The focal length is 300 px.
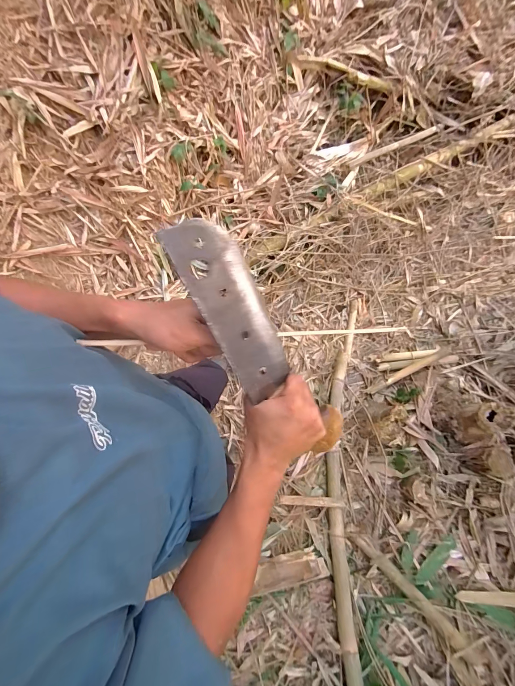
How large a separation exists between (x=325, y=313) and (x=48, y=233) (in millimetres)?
1318

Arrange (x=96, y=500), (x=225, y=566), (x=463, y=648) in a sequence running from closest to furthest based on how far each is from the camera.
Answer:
(x=96, y=500) < (x=225, y=566) < (x=463, y=648)

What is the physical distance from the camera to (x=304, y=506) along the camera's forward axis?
50.92 inches

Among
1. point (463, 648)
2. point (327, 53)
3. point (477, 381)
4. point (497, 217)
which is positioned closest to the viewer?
point (463, 648)

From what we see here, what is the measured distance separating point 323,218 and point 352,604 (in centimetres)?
177.6

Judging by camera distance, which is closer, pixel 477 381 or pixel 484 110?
pixel 477 381

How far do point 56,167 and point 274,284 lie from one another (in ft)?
3.44

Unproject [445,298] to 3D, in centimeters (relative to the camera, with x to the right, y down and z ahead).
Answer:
(109.8, -26.2, 176.3)

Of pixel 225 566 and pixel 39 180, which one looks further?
pixel 39 180

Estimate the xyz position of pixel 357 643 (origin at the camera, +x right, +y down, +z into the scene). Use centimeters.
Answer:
(38.3, 115.3, 116.0)

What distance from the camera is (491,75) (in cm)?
191.3

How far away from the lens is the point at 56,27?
44.88 inches

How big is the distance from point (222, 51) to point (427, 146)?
1.34 meters

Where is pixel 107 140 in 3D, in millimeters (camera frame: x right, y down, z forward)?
(-595, -804, 1203)

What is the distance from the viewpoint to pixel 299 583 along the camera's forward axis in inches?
46.83

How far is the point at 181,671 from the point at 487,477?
1443 mm

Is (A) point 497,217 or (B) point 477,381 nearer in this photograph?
(B) point 477,381

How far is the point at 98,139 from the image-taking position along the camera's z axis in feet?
3.94

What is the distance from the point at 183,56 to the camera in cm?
134.1

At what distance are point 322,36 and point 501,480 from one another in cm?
249.3

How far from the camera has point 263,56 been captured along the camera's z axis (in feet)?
5.14

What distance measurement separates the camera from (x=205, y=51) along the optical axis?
139.6 centimetres

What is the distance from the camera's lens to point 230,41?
1447 mm
